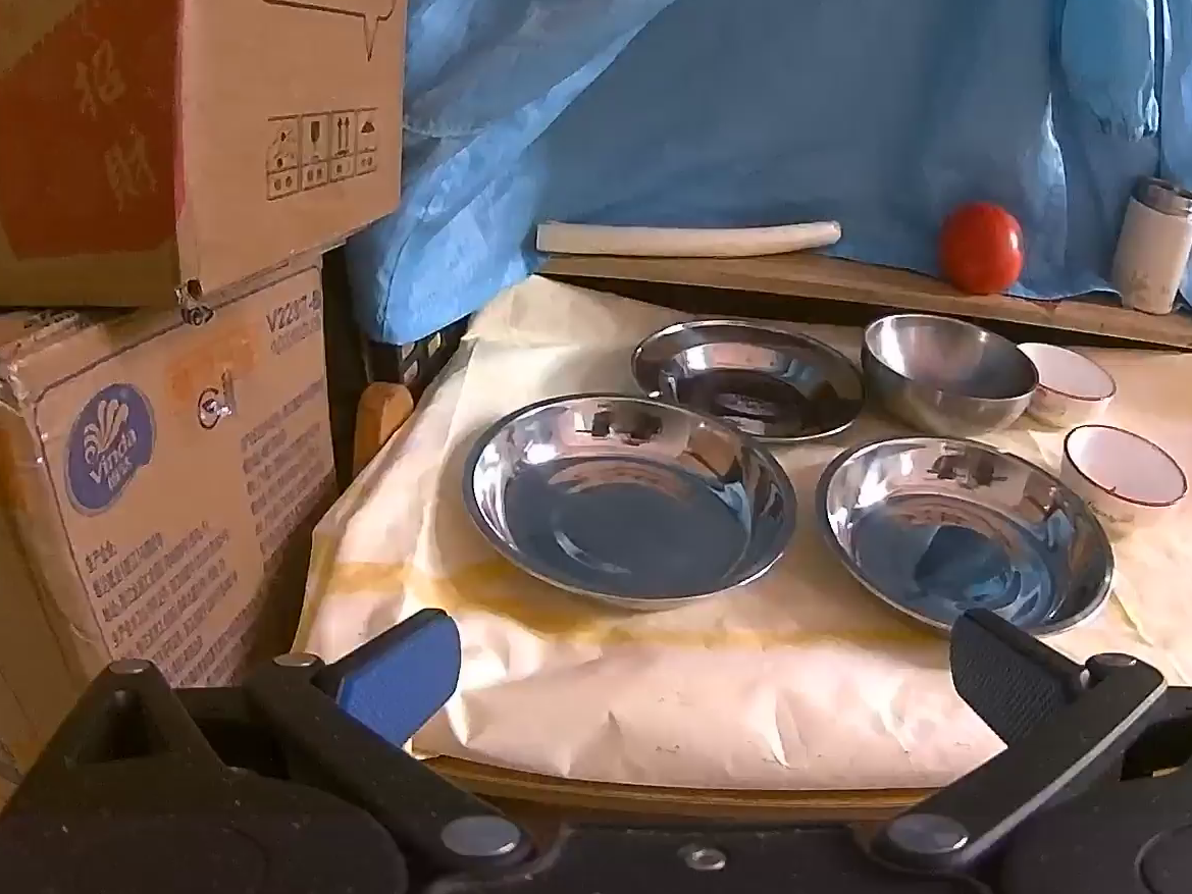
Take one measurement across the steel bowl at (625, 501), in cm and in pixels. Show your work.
True span ≈ 16.7 cm
Edges: (469, 457), (786, 542)
Span in pixels = sqrt((786 - 469)^2 + (542 - 457)^2) = 328 px
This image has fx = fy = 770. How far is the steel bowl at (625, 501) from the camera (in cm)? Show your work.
Distance = focal length * true span / span in pixels = 770 * 16.7 / 328 = 39.2 cm
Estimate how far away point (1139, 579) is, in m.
0.387
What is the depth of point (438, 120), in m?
0.337
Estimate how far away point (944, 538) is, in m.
0.394
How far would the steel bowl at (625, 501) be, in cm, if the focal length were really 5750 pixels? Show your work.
Distance = focal length * true span / span in pixels = 5750 * 16.7 / 328 = 292.8 cm
